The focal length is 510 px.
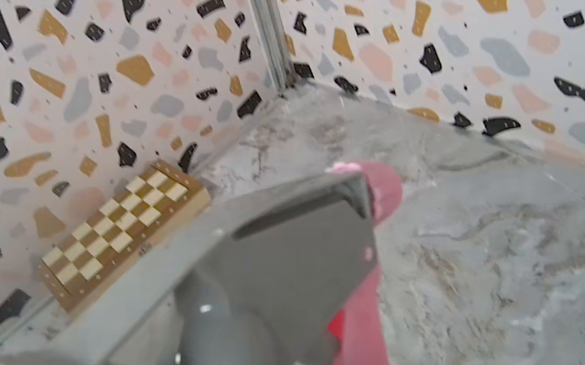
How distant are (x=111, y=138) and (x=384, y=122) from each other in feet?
1.340

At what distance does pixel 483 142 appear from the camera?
69.9 cm

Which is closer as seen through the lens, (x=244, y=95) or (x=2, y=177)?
(x=2, y=177)

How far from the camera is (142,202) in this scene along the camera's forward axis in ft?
2.385

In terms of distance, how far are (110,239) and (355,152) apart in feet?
1.185

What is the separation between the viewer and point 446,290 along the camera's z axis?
0.563 m

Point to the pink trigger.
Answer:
(366, 362)

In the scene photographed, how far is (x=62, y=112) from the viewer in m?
0.683

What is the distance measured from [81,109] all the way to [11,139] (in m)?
0.104

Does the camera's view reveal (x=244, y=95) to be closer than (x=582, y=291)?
No

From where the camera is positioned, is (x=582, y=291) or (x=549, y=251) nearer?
(x=582, y=291)

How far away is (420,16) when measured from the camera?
2.240ft

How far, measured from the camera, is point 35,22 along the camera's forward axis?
0.618m

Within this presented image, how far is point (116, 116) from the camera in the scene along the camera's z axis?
29.35 inches

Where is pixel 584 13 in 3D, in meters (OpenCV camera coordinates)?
(0.284, -0.160, 0.553)

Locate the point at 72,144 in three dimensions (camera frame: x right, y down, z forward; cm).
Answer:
(-32.5, -5.2, 70.8)

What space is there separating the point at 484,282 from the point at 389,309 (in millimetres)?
96

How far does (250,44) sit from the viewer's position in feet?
2.886
